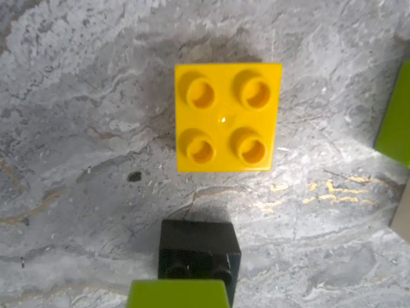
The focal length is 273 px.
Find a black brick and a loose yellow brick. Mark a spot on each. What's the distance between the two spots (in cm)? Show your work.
Black brick: pixel (198, 255), depth: about 10.6 cm
Loose yellow brick: pixel (226, 117), depth: about 8.5 cm
Gap across the image: about 4.6 cm
Depth gap = 10.6 - 8.5 = 2.1 cm
Distance = sqrt(gap across the image^2 + depth gap^2) = sqrt(4.6^2 + 2.1^2) = 5.1 cm
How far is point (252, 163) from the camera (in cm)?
8.7
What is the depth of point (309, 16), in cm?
9.2
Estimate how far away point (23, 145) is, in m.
0.11
